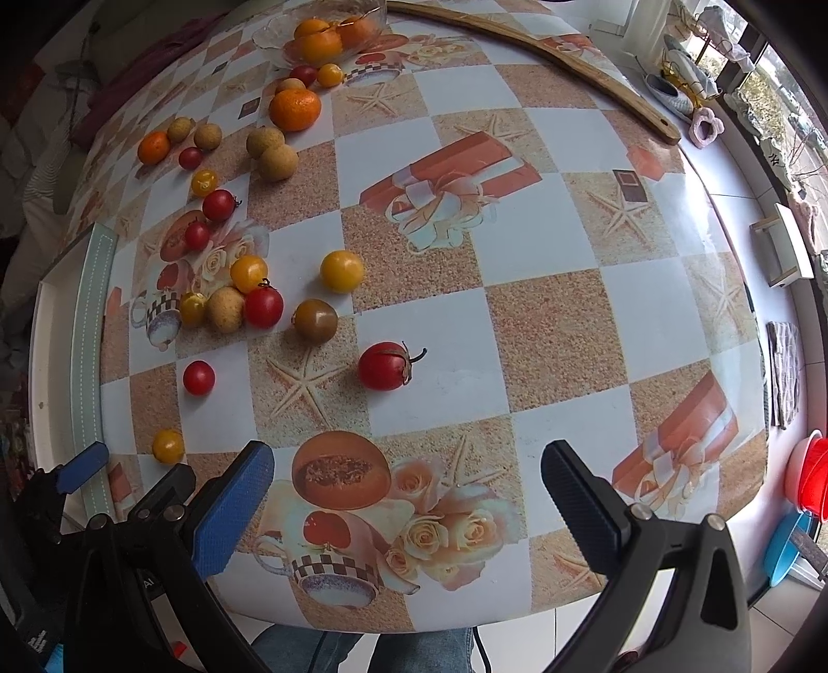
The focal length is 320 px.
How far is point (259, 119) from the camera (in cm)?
19.0
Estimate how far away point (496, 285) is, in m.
0.150
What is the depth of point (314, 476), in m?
0.150
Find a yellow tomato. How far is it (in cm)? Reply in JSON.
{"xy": [343, 269], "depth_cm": 14.5}
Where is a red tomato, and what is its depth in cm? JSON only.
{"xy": [200, 377], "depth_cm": 15.1}
